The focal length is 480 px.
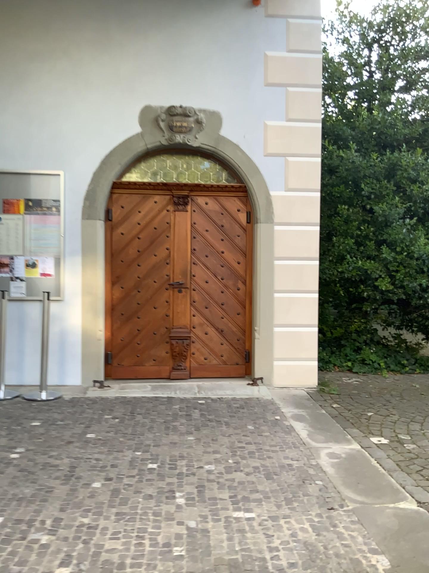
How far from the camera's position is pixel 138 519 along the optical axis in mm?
2379

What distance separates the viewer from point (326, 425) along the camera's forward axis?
3.92m

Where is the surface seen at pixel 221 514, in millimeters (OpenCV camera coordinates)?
(39, 1208, 2451)

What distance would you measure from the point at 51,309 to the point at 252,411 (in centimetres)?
217

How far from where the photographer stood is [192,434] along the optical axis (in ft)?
11.8

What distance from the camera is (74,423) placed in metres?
3.76

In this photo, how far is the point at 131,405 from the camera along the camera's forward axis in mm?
4301

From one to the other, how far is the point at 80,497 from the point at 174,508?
53 cm

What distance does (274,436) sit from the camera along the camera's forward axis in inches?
143

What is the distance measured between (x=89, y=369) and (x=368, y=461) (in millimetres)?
2877

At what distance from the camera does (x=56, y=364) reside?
468 centimetres

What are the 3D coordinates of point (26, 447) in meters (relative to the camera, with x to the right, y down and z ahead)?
(-1.27, 1.14, 3.24)

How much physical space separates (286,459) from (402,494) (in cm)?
76

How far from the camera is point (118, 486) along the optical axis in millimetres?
2732

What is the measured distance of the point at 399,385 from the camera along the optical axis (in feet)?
15.8

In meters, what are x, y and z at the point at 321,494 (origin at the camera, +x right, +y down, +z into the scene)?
(0.62, 1.23, 2.73)
